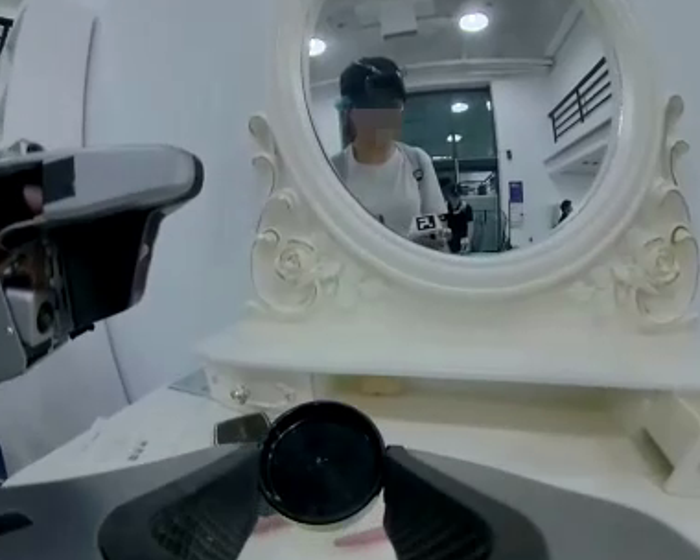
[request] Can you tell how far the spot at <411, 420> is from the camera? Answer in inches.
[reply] The camera is 12.3 in from the spot at <411, 420>.
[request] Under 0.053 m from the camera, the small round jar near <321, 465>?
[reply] no
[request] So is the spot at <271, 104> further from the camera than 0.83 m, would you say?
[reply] no
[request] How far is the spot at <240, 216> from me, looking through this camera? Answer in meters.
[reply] It's roughly 0.462 m from the lens.
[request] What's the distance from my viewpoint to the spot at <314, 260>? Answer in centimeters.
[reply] Its depth is about 40.1 cm.
